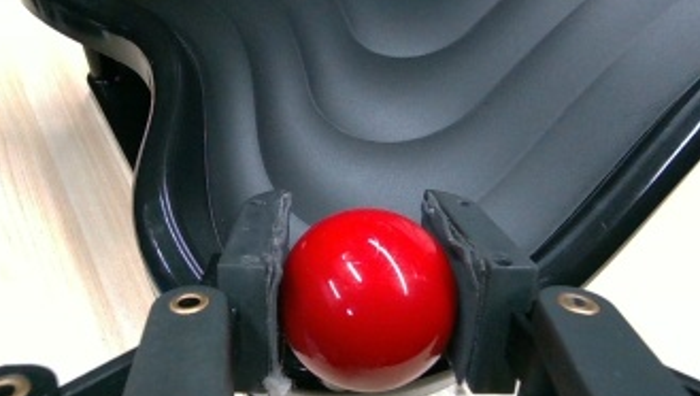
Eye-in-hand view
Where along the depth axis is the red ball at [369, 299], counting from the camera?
77 mm
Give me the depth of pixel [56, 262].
218 mm
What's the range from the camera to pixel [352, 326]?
76 mm
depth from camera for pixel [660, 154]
124 mm
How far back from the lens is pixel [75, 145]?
264 mm
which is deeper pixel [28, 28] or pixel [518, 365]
pixel [28, 28]
